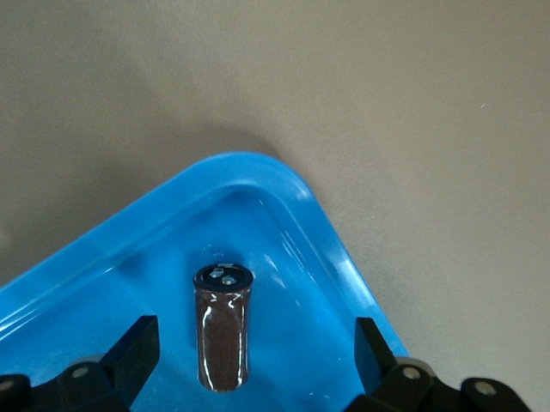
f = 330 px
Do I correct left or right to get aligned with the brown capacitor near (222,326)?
left
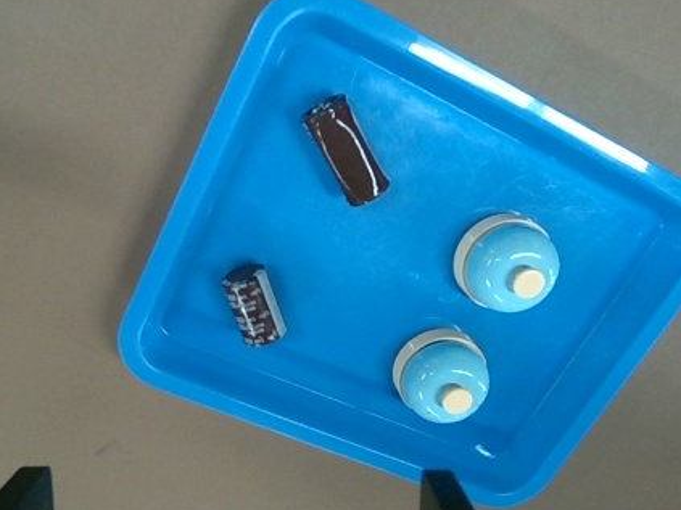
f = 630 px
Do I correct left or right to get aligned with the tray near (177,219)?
left
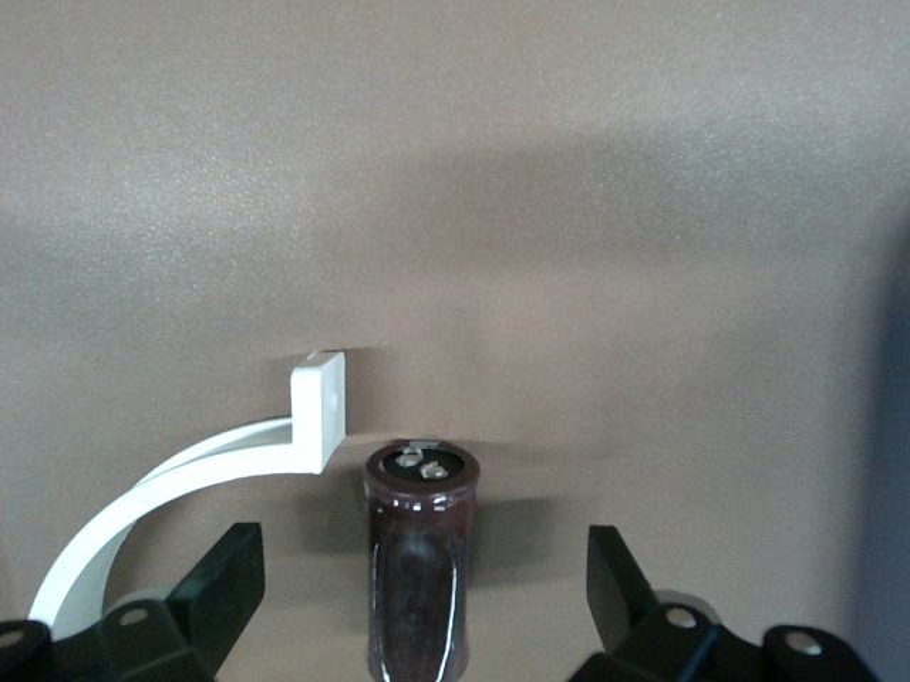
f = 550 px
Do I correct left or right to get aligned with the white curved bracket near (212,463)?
left
